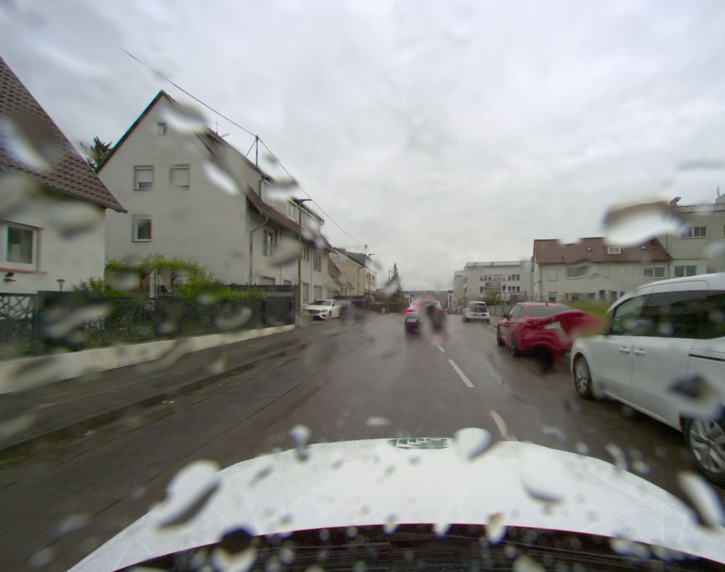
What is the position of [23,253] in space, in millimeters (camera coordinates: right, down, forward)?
(-9039, -830, 11512)

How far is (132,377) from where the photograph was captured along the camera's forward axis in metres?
7.70

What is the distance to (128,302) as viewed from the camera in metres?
10.8

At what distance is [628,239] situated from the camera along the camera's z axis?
48.0 metres

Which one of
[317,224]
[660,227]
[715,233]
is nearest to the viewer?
[317,224]

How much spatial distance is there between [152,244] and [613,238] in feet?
178

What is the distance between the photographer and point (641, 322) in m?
3.90

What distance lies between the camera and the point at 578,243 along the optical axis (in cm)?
5013

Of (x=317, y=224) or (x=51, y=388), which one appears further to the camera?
(x=317, y=224)

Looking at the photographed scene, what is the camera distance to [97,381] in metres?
7.66

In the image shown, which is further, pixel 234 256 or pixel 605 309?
pixel 234 256

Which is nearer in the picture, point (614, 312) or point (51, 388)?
point (614, 312)

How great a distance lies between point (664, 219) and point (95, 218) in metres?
58.5

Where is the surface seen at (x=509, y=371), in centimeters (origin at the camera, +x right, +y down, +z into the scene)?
(309, 178, 746)

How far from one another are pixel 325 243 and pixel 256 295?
17.9 meters

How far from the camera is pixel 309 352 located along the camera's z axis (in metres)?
11.7

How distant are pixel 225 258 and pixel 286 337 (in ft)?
28.9

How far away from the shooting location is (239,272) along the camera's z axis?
69.6 feet

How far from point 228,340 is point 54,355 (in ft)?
18.1

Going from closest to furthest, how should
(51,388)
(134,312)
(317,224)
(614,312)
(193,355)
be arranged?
(614,312) → (51,388) → (134,312) → (193,355) → (317,224)

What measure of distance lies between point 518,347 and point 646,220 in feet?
181

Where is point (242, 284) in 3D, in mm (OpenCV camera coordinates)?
(-6249, -50, 21169)

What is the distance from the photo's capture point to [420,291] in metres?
16.4
